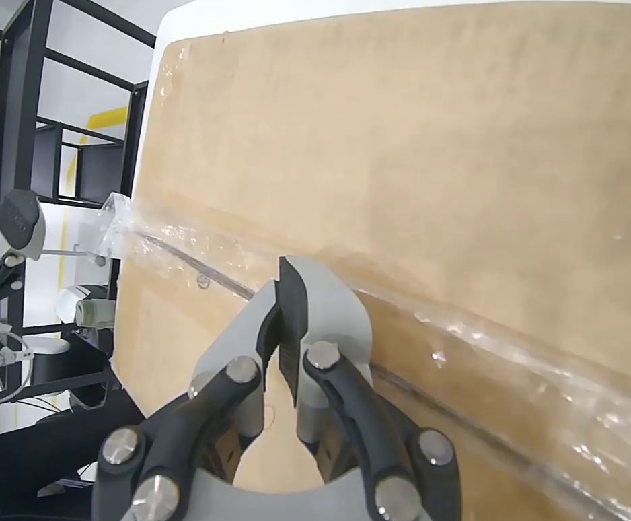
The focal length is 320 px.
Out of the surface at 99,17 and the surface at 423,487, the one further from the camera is the surface at 99,17.
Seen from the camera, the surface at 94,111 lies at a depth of 76 inches.
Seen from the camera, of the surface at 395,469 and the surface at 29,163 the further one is the surface at 29,163.
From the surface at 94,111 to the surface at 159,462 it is 99 inches.
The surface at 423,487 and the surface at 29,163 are 29 inches apart.
